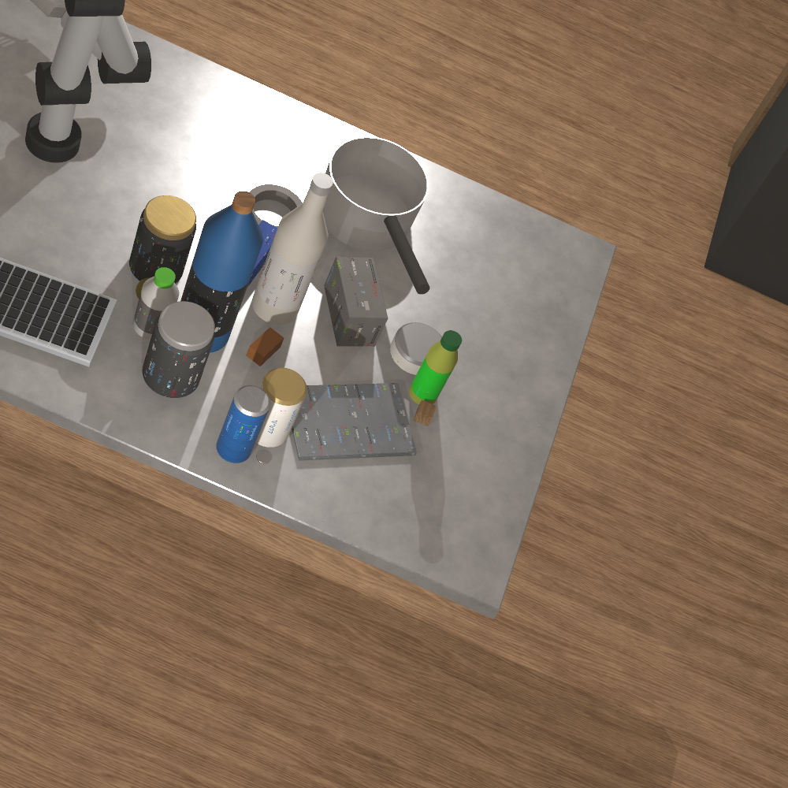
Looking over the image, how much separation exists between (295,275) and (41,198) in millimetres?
441

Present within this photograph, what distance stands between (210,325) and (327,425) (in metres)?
0.249

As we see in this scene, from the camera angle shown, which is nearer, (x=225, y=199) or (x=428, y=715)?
(x=225, y=199)

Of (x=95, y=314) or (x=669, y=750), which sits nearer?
(x=95, y=314)

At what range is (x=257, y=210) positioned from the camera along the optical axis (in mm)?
2736

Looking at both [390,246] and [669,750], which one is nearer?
[390,246]

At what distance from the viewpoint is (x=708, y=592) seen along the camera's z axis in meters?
3.369

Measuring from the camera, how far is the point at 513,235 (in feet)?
9.427

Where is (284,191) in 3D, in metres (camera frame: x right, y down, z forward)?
(-0.180, -0.334, 2.744)

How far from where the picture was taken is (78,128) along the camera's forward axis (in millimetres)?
2677

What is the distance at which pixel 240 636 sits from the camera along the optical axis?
9.872ft

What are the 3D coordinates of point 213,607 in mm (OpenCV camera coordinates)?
(-328, 388, 3027)

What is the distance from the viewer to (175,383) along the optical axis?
244.0cm

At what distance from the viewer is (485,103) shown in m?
4.003

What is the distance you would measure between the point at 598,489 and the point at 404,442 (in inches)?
38.94

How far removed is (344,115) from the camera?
384.2 centimetres

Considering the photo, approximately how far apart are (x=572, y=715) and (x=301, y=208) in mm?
1200
